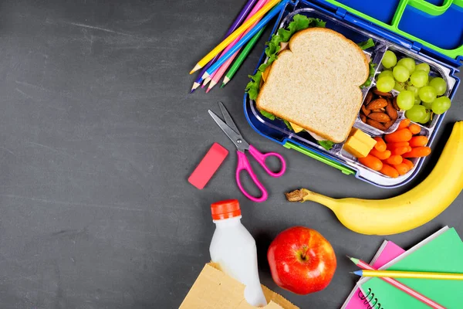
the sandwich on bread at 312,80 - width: 14.2 cm
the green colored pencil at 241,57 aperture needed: 0.7 cm
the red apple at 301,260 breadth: 7.8 cm
